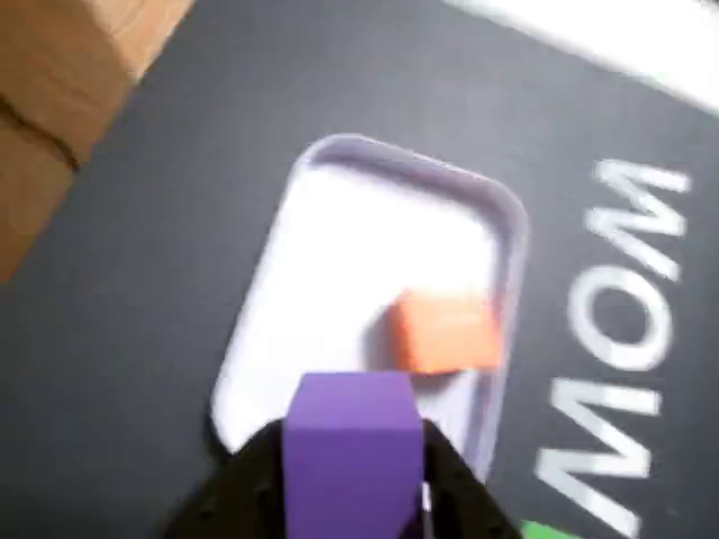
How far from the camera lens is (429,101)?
0.21m

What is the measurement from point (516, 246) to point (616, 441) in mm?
105

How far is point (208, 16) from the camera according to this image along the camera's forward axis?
0.19m

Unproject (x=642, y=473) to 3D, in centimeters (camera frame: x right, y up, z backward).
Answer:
(13.7, -9.6, -18.7)

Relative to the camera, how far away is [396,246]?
0.605 feet

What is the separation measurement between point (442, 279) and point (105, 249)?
0.481 feet

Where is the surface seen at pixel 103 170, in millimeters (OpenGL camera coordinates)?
(-109, 45, -168)

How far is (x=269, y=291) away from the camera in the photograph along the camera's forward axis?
0.17m

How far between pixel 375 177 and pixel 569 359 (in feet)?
0.43

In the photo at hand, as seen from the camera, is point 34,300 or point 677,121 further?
point 677,121

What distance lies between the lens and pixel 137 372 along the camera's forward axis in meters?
0.15

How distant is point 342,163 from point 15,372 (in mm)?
158

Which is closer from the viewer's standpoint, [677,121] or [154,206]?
[154,206]

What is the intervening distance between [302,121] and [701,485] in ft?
0.89

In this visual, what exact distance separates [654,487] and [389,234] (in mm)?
178

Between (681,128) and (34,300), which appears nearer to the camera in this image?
(34,300)

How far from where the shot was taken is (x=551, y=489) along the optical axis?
6.86 inches

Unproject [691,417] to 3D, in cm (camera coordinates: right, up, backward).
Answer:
(17.4, -7.4, -20.1)

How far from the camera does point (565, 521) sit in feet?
0.57

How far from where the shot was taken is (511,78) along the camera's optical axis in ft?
0.73

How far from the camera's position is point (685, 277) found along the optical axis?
21.9 cm
